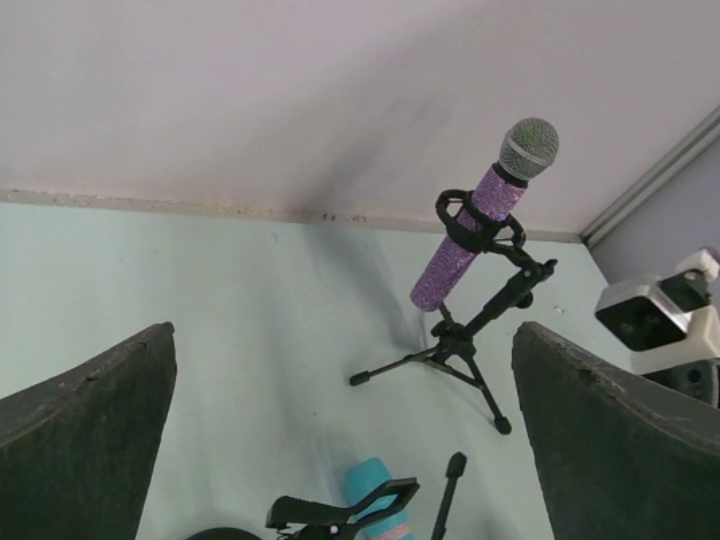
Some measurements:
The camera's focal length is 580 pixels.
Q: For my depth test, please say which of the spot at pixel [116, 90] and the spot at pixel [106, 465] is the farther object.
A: The spot at pixel [116, 90].
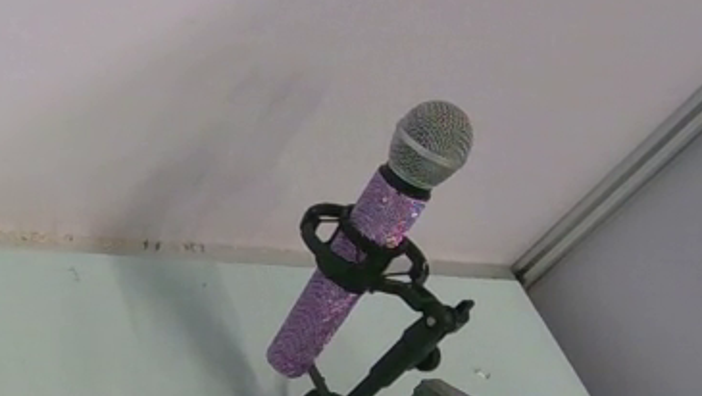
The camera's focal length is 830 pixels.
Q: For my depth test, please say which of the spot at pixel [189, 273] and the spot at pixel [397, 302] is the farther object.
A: The spot at pixel [397, 302].
